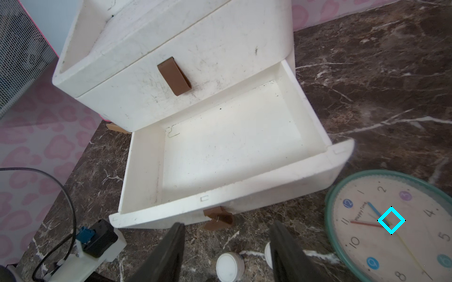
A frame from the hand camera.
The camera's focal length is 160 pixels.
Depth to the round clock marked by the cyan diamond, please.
~7.0 in.
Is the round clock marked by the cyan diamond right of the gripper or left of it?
Right.
